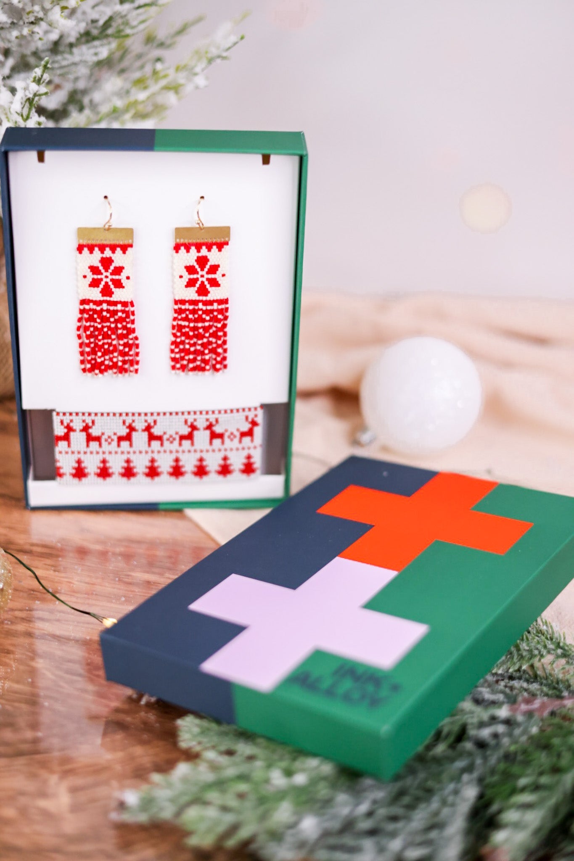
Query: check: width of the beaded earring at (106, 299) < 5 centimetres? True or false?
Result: True
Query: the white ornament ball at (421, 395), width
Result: 5.5 centimetres
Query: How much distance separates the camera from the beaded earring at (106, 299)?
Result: 54.9 centimetres
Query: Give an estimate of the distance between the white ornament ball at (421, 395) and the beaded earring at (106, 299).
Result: 14.8 centimetres
